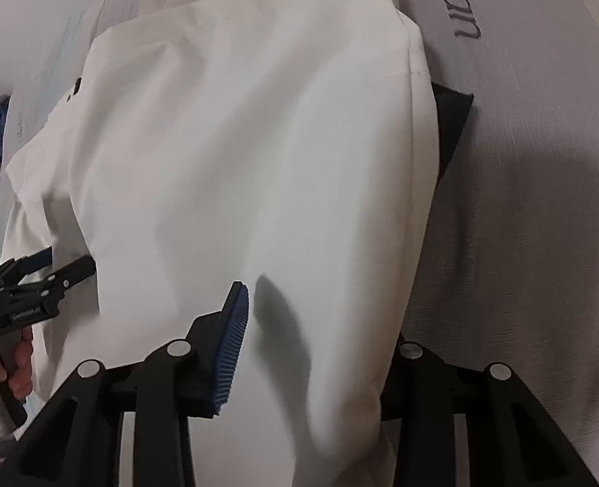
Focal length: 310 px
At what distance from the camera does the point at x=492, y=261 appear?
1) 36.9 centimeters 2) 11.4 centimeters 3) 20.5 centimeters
2
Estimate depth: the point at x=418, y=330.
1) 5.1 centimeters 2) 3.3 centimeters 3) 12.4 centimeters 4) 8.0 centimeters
3
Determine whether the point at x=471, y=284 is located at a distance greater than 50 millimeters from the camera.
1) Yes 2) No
1
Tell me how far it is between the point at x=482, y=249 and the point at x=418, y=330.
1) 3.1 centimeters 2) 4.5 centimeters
2
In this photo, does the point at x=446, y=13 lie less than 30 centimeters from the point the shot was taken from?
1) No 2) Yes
2
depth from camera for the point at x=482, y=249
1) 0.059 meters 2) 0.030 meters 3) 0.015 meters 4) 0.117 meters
4
